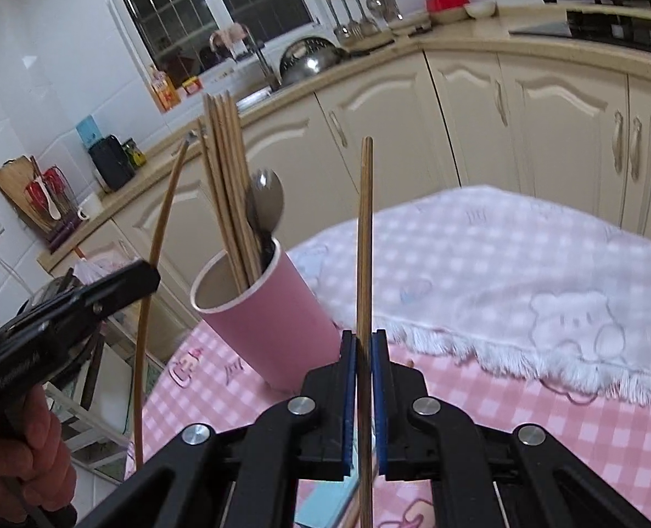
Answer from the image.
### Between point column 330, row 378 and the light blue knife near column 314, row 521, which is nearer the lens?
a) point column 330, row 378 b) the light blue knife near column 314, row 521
a)

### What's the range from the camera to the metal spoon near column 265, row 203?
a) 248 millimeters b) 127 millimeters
a)

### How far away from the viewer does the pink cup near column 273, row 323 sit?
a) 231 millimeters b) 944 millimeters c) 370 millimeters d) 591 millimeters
a)

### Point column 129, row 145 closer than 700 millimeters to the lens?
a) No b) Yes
a)

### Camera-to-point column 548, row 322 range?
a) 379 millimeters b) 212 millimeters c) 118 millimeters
b)

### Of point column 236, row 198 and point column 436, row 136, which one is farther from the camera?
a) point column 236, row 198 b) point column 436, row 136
b)

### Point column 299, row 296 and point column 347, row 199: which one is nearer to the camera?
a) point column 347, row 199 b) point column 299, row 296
b)

